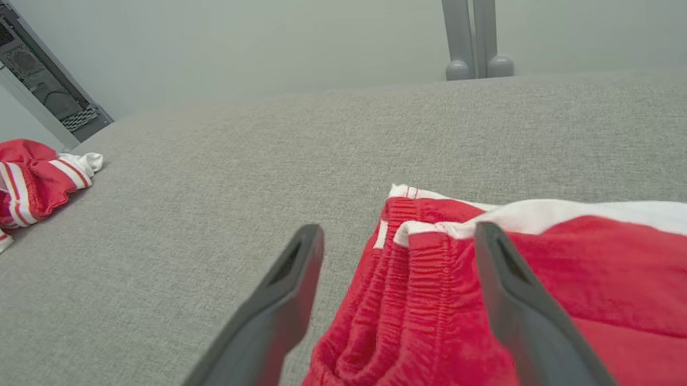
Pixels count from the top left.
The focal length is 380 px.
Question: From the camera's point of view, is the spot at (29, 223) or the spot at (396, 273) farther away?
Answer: spot at (29, 223)

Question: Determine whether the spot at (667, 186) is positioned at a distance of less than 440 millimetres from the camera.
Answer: Yes.

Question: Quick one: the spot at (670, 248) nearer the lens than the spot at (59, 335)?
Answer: Yes.

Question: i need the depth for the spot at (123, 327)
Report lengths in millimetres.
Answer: 253

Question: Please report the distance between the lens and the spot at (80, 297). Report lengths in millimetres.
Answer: 288

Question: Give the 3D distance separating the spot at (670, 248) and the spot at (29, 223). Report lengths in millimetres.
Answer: 499

